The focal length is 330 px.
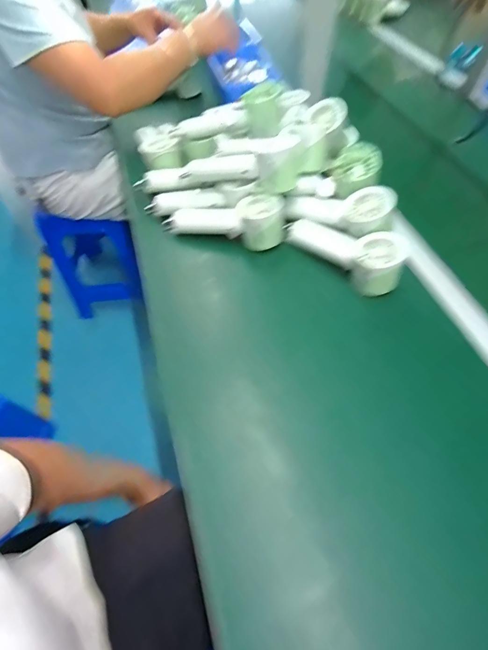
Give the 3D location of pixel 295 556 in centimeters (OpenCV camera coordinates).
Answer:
(7.1, 31.8, 45.8)

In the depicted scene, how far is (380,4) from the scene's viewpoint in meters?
1.097

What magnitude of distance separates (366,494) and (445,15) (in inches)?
78.50

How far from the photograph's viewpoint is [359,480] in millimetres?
489

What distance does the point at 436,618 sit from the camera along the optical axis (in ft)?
1.104

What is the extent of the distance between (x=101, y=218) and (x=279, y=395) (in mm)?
791

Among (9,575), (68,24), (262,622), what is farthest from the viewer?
(68,24)

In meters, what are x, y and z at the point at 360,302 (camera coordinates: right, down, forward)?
(0.200, -0.039, 0.571)

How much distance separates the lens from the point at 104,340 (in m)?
1.248

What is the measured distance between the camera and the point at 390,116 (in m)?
1.717

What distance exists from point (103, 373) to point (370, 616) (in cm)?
100.4

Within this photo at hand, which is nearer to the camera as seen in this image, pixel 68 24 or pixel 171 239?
pixel 171 239

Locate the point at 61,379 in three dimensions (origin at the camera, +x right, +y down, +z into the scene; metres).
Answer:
(-0.664, 0.200, 1.216)

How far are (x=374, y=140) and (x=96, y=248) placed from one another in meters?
1.575

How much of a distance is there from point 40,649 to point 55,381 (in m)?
1.136

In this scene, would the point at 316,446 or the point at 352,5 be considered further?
the point at 352,5

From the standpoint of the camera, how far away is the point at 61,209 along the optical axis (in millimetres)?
955

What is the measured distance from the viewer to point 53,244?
1124 mm

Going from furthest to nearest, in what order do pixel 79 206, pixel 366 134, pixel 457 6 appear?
pixel 366 134 → pixel 457 6 → pixel 79 206

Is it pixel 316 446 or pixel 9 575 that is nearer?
pixel 9 575

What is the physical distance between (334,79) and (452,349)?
1.633m

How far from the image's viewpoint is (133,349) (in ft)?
3.816

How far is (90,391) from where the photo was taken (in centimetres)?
113.3
